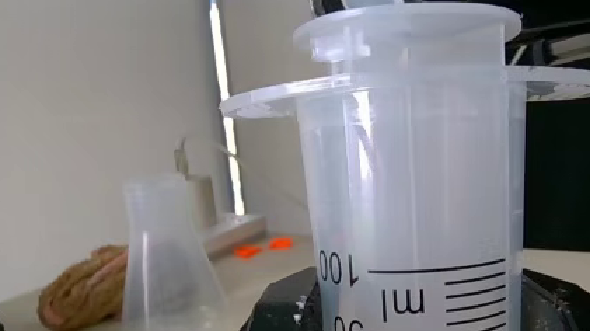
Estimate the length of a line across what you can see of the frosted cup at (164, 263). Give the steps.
Actual span ≈ 6.2 cm
Opposite edges: (128, 263), (209, 263)
Apparent span = 209 - 128 = 81 px
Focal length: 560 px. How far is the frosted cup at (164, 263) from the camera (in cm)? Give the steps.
Distance from the camera = focal length · actual span / apparent span = 560 · 6.2 / 81 = 42.9 cm
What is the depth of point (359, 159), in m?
0.08
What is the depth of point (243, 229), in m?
0.72
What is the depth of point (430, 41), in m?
0.08
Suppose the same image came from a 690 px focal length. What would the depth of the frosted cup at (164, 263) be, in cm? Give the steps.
Distance from the camera = focal length · actual span / apparent span = 690 · 6.2 / 81 = 52.8 cm
